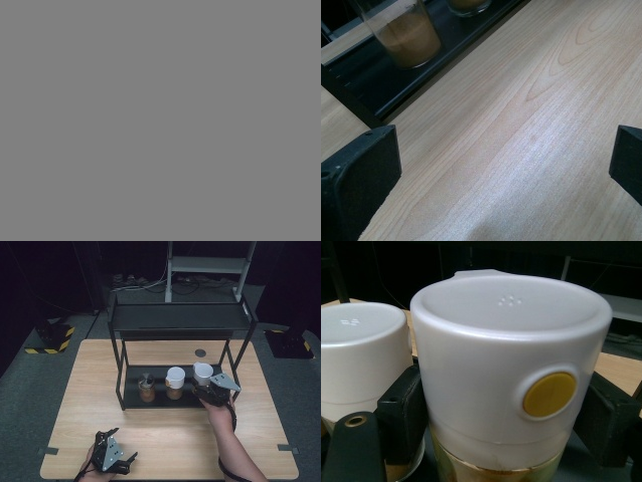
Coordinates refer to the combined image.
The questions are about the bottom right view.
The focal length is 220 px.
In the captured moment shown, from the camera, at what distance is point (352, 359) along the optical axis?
0.091 meters

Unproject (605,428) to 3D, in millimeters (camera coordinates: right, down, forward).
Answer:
(38, 20, 67)

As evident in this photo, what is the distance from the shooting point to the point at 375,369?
99 mm

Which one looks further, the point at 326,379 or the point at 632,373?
the point at 632,373

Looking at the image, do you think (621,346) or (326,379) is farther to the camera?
(621,346)

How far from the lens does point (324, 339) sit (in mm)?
89

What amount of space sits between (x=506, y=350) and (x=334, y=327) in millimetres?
93

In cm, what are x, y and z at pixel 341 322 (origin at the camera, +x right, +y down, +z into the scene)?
(-6.6, -1.8, 10.2)

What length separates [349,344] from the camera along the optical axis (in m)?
0.088

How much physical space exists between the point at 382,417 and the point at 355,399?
0.136ft

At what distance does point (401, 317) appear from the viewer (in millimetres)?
109

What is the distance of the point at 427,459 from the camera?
18.5 centimetres

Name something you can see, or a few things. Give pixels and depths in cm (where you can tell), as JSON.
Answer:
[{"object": "jar", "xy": [506, 376], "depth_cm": 4.5}, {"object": "yellow button", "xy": [549, 394]}]

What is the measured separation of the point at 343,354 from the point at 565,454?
0.186 metres

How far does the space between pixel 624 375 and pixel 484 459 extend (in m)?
0.319

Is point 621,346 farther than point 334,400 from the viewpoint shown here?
Yes

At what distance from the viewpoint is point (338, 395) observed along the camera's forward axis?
9.8 cm

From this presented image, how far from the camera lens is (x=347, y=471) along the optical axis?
45 mm
